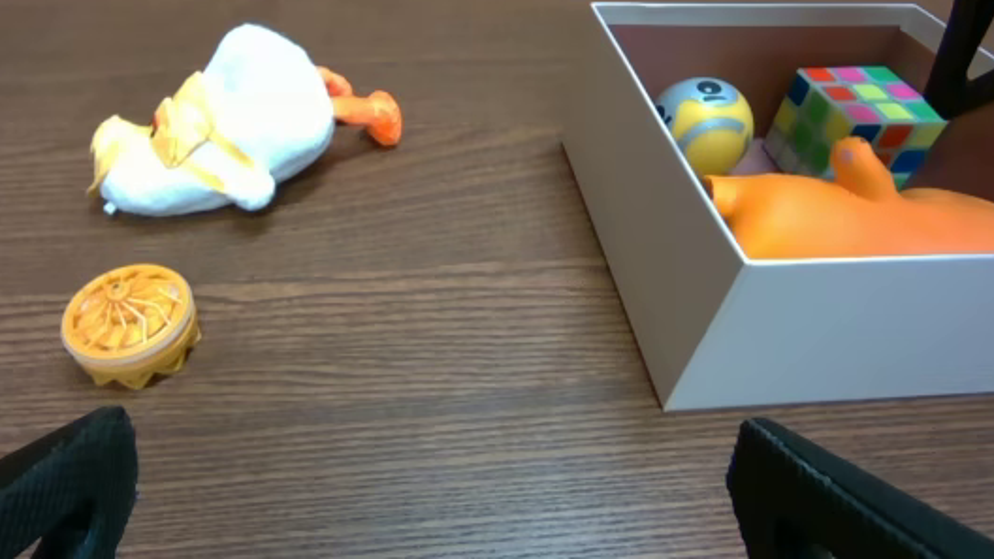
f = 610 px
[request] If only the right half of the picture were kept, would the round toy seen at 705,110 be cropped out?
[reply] No
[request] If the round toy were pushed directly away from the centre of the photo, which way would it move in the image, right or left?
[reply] Right
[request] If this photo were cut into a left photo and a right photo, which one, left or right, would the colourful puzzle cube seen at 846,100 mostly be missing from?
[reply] Left
